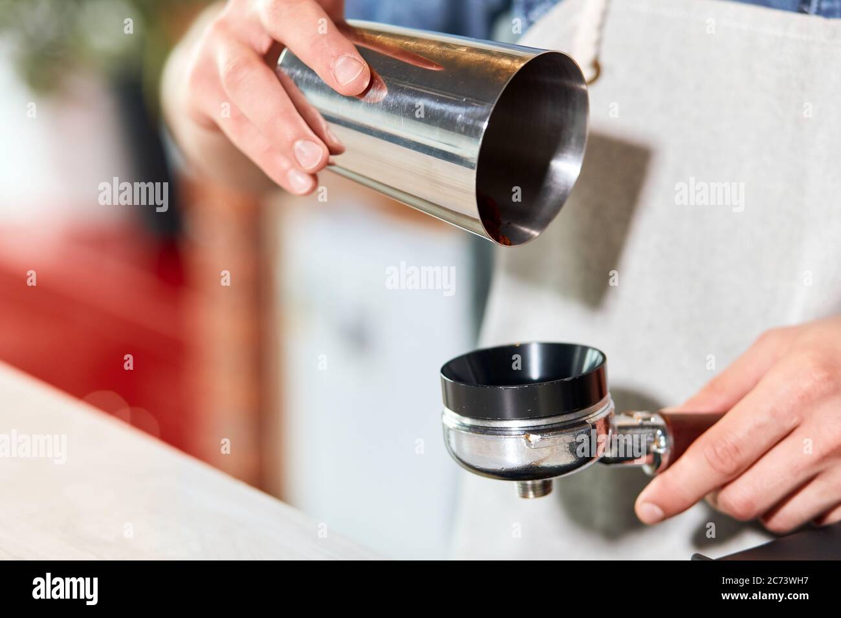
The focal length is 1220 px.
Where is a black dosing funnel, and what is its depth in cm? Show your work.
Pixel: (524, 381)
Edge pixels: (442, 388), (605, 374)
Size in the image = √((605 − 442)² + (388 − 374)²) = 164 px
Real size ≈ 6.3 cm
Distance from the camera = focal length × real size ÷ size in the image = 1220 × 6.3 ÷ 164 = 46.9 cm
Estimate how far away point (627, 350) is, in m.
0.681
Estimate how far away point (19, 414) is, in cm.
62.7
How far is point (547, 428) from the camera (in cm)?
45.4
